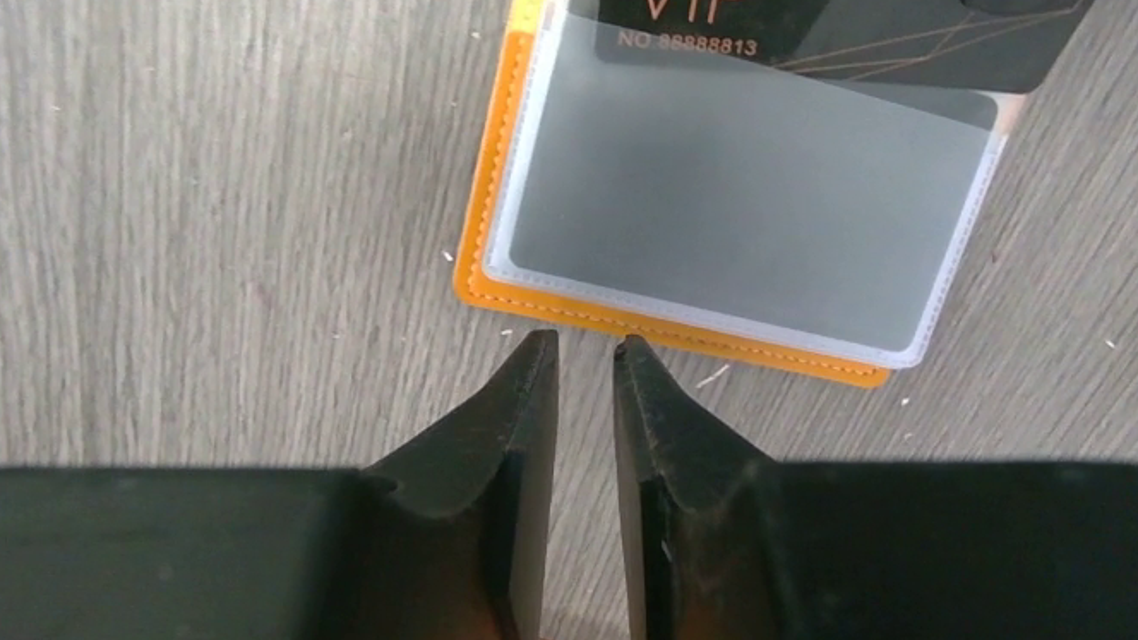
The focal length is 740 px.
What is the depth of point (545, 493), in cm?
12.6
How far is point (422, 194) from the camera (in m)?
0.157
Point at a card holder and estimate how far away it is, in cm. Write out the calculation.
Location: (724, 205)
Edge pixels: (501, 62), (993, 170)
Size in pixels = √((993 - 501)² + (170 - 62)²) = 504 px
Physical size ≈ 10.0 cm
Distance = focal length × physical size / size in pixels = 740 × 10.0 / 504 = 14.7 cm
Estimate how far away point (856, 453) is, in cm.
19.5
